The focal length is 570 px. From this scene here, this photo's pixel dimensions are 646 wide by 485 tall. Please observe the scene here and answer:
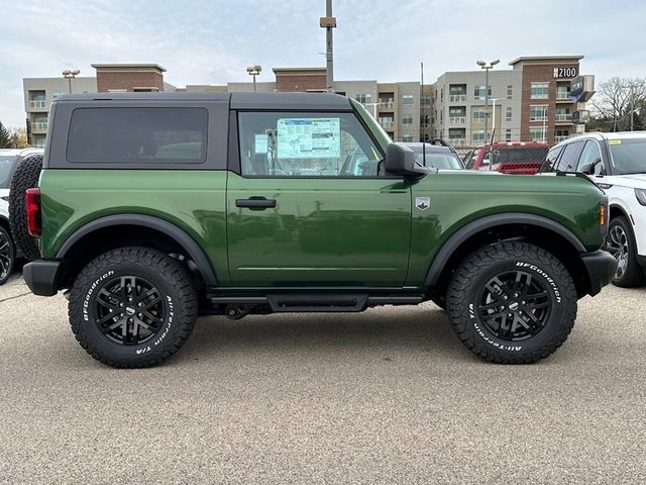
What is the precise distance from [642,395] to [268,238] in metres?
2.58

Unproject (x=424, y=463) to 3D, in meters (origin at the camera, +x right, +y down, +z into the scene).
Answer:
(0.50, 1.08, 2.77)

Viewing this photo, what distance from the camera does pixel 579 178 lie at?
4.10 metres

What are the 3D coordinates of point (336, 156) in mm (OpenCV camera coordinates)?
(97, -615, 4035)

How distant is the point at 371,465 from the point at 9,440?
1.95m

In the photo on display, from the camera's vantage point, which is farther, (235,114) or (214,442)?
(235,114)

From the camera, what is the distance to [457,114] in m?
76.9

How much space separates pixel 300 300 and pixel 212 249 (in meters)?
0.72

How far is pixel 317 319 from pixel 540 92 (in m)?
77.9

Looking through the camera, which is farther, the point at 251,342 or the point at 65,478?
the point at 251,342

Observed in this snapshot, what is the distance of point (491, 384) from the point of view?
3.73 m

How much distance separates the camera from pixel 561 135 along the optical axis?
7544 centimetres

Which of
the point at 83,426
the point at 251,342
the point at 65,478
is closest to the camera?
the point at 65,478

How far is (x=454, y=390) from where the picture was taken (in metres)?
3.64

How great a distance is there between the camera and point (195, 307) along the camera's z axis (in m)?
4.05

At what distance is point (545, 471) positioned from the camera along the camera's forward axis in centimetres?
268

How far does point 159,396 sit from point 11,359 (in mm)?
1559

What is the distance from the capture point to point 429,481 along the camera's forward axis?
8.55 ft

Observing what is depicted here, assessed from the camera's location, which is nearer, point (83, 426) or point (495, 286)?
point (83, 426)

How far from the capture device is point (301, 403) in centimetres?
348

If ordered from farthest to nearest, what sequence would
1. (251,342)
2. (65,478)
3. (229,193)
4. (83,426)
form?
(251,342) → (229,193) → (83,426) → (65,478)

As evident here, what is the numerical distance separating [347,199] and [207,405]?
1.62m

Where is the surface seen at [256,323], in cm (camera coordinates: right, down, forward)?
(-62, 76, 532)
